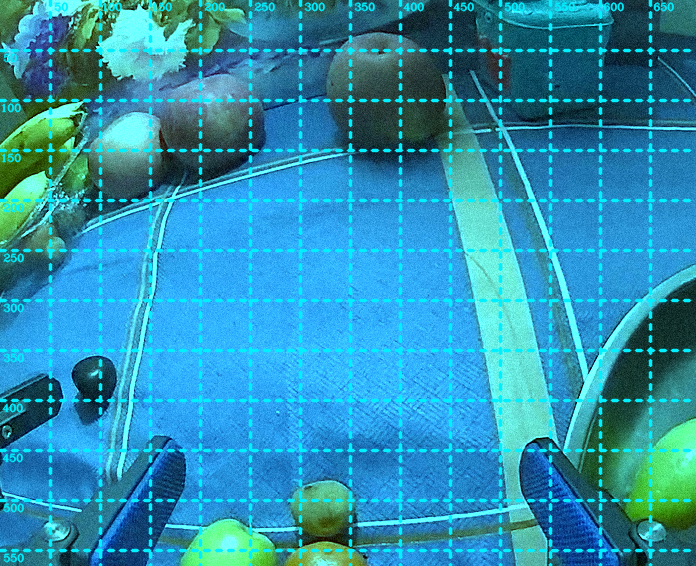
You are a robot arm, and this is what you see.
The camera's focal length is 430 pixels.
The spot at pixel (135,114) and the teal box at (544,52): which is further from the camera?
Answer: spot at pixel (135,114)
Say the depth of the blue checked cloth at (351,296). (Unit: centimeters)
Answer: 21.6
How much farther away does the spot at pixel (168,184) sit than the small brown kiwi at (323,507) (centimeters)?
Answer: 17.1
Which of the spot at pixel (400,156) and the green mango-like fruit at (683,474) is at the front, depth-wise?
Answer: green mango-like fruit at (683,474)
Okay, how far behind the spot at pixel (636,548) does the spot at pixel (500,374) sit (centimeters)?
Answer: 11.9
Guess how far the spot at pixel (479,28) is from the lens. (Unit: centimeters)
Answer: 25.8
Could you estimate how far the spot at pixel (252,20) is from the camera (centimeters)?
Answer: 28.2
